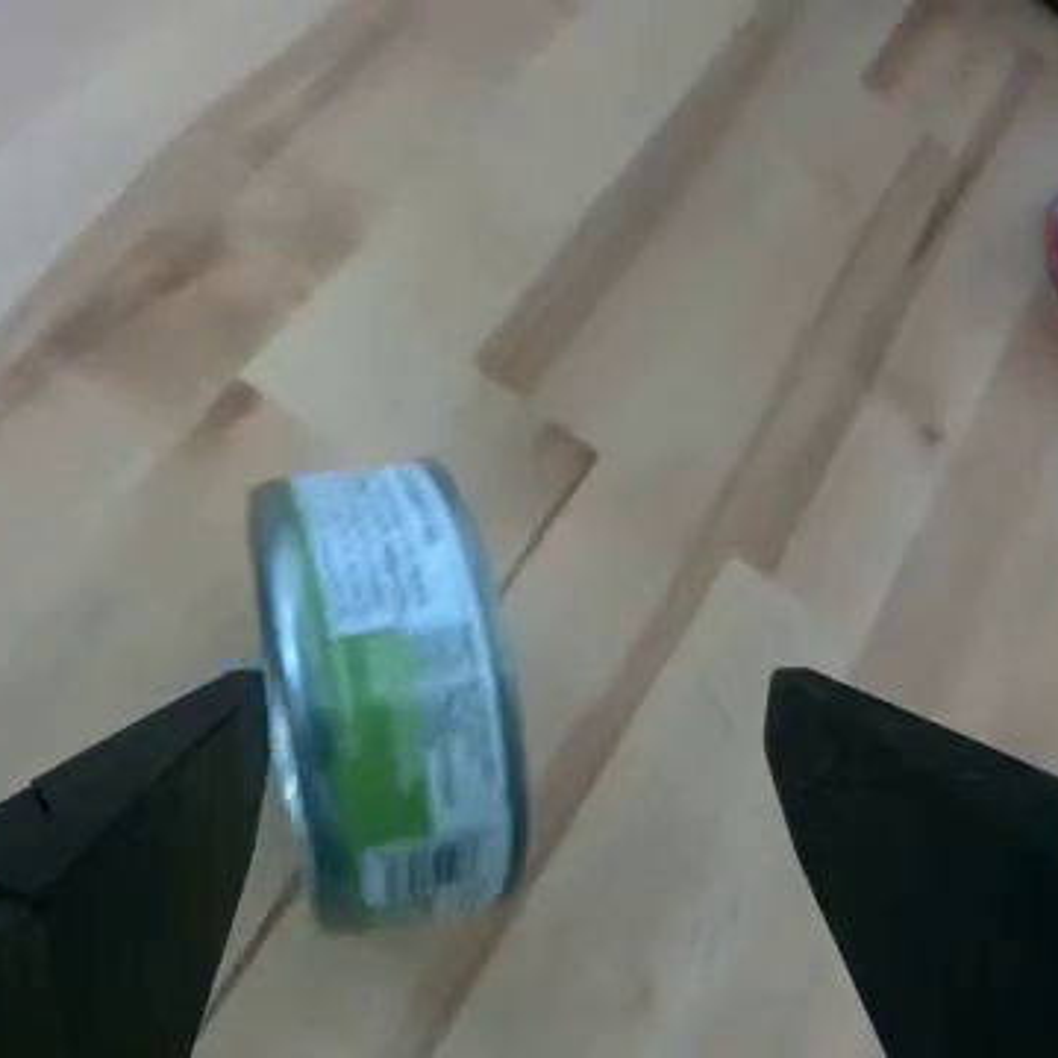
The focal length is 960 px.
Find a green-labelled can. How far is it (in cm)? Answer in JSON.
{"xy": [383, 686], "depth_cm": 14.3}
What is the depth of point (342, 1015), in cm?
20.3
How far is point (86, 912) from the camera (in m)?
0.062
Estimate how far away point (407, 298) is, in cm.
26.2
